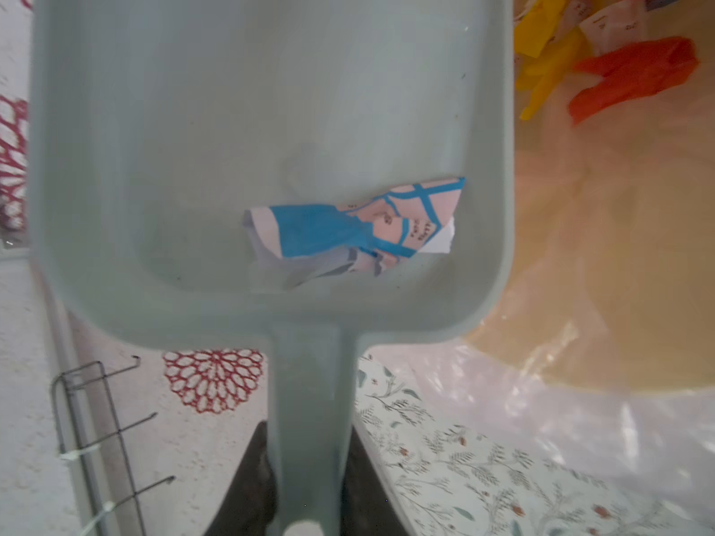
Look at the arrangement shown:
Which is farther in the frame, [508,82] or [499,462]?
[499,462]

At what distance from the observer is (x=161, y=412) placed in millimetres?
394

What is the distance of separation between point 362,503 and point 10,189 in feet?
1.725

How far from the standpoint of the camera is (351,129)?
10.3cm

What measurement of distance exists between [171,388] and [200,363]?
5.7 centimetres

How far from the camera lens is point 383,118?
0.107 m

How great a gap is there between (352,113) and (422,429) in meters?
0.451

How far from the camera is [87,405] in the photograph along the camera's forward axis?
0.321 metres

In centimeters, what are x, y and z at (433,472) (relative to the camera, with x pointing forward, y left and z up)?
(45.6, -10.4, -27.3)

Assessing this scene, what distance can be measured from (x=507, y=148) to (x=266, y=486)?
0.110 meters

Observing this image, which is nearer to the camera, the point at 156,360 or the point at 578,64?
the point at 578,64

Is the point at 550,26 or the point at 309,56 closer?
the point at 309,56

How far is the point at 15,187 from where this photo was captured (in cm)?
31.4

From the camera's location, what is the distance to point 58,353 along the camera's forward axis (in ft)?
1.077

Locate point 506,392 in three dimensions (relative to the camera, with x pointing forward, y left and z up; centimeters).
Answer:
(10.8, -4.7, -3.8)

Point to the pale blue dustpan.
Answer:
(272,139)

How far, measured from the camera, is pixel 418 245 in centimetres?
10.8

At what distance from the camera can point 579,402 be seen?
0.098 meters
